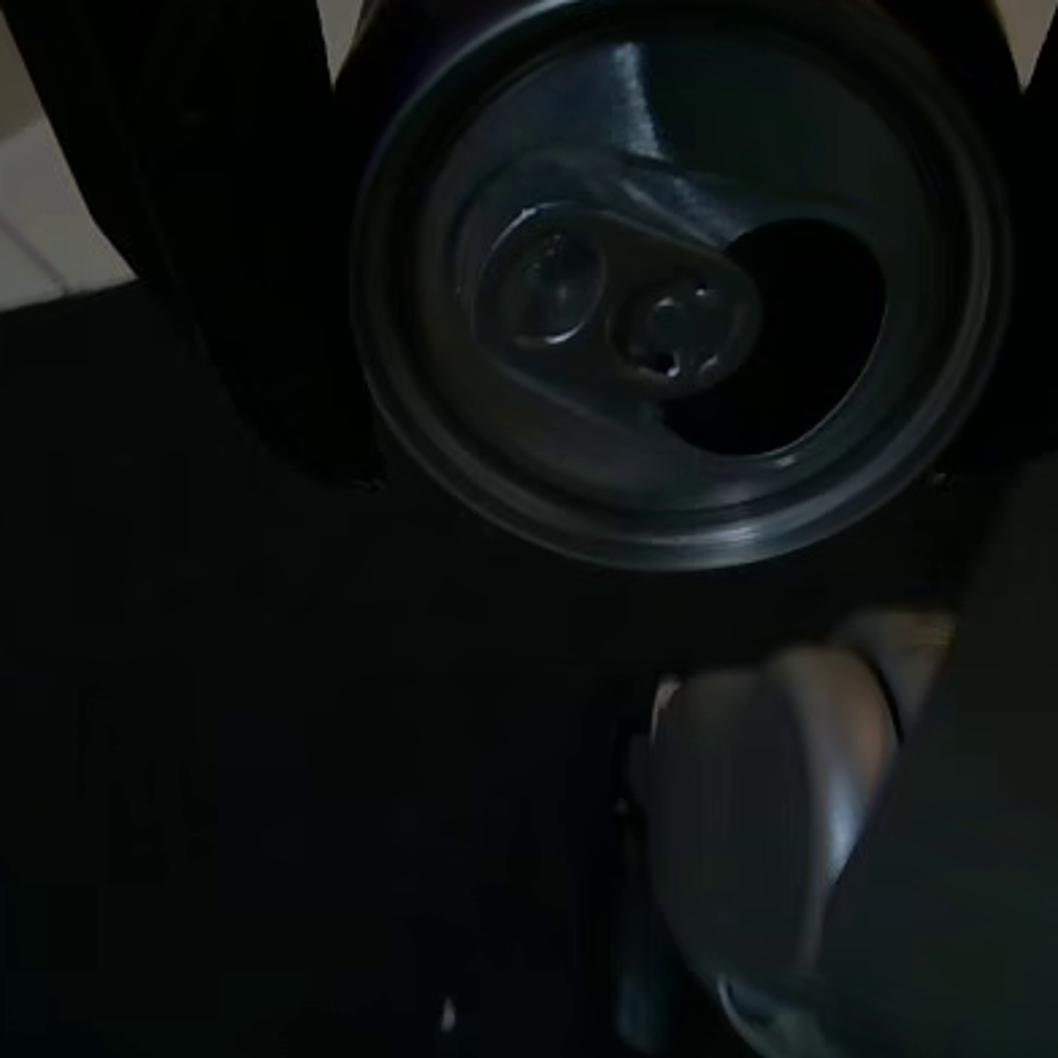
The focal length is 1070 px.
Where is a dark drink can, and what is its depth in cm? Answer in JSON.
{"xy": [683, 244], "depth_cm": 7.8}
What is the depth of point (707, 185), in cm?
7.6
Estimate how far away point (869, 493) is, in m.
0.094
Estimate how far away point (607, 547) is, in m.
0.097
